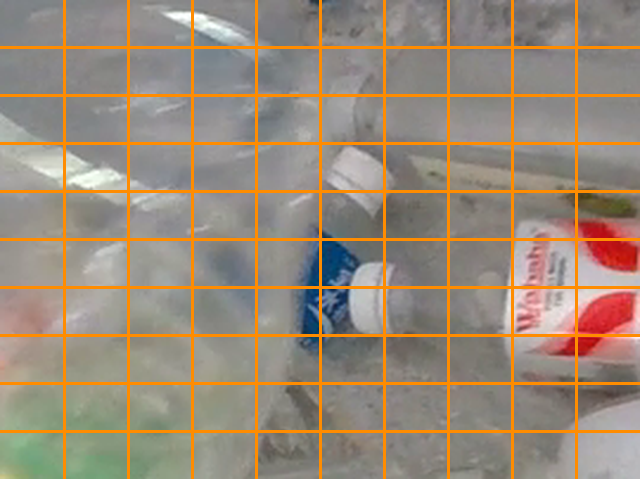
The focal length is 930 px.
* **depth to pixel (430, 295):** 0.44 meters
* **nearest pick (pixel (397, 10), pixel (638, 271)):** pixel (638, 271)
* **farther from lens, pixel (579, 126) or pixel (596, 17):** pixel (596, 17)
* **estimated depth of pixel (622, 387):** 0.36 meters
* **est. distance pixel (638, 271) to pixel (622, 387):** 0.05 meters
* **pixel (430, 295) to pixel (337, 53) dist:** 0.16 meters
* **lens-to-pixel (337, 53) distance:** 0.52 meters
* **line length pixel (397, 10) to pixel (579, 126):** 0.16 meters
